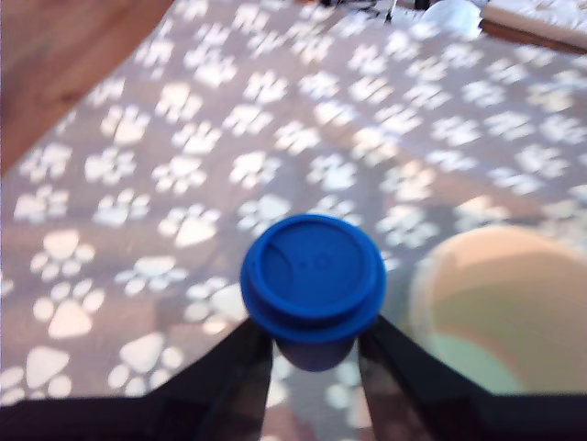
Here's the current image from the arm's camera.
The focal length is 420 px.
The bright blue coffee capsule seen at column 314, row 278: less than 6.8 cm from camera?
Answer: Nope
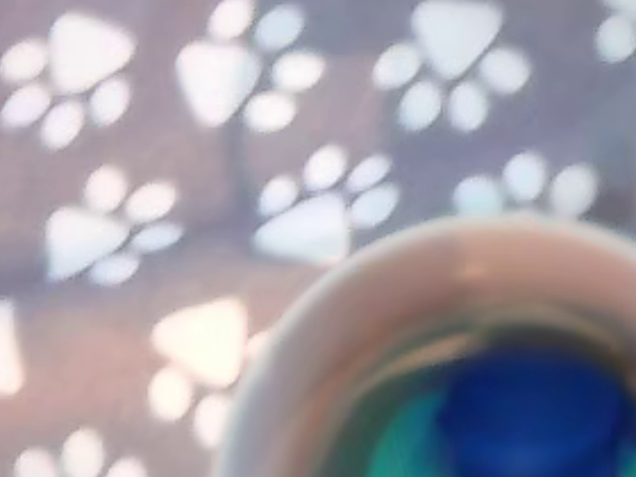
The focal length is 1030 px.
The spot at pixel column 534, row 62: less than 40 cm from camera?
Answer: Yep
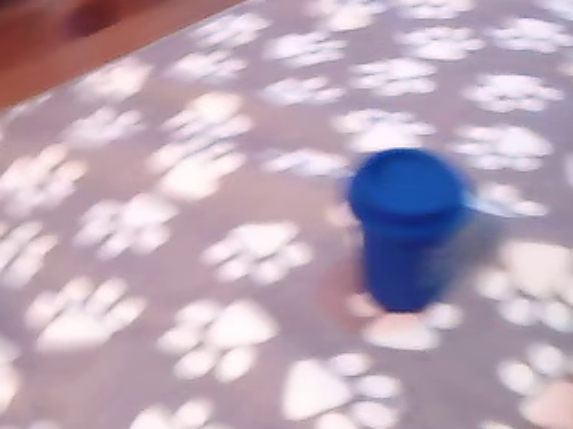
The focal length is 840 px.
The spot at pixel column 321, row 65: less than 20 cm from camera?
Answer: Nope
